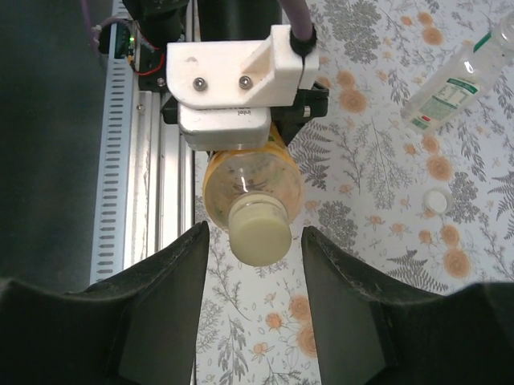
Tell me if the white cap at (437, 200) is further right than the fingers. yes
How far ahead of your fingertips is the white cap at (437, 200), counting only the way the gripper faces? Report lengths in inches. 8.5 inches
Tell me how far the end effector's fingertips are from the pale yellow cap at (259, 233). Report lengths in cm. 0.4 centimetres
